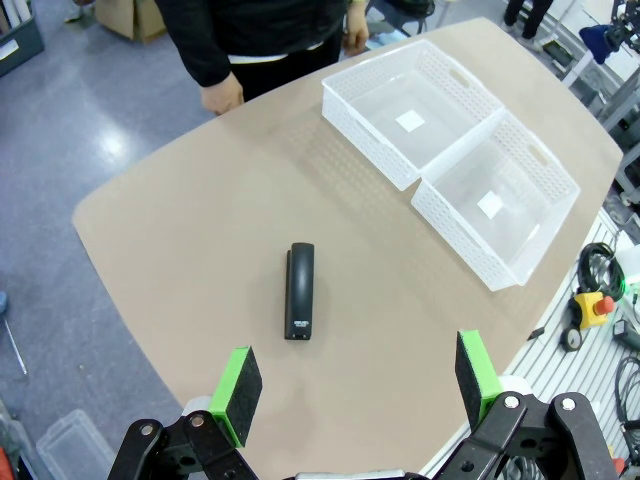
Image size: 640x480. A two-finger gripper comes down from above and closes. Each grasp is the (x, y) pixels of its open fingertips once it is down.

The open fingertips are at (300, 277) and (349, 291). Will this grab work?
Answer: No

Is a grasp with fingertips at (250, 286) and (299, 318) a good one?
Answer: No

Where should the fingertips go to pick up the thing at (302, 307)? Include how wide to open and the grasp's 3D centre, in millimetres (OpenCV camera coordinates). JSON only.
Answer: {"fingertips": [[279, 292], [318, 294]], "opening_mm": 48, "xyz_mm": [-26, 60, 444]}

